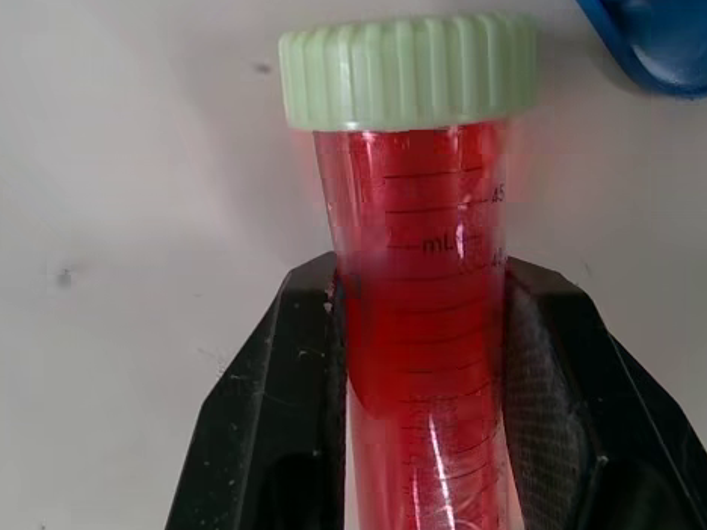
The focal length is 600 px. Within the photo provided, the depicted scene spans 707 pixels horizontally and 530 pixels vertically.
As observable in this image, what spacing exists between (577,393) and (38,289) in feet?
0.296

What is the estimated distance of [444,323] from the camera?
0.285ft

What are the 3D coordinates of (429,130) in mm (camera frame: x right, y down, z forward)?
(10, -18, 79)

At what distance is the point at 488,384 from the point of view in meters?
0.095

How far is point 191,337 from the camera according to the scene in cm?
10.7

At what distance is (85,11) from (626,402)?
92 millimetres

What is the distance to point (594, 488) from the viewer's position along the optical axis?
0.062 meters

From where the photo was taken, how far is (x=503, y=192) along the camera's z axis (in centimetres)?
9.1

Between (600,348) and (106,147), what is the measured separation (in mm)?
80

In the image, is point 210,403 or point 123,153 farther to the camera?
point 123,153

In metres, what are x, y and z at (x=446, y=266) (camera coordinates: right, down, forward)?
(0.013, 0.000, 0.084)

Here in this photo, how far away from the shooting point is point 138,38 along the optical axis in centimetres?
8.9

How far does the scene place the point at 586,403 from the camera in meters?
0.065

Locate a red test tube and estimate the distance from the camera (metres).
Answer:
[425,240], 0.083 metres

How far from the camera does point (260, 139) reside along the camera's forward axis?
0.303 ft

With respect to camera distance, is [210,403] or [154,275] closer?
[210,403]
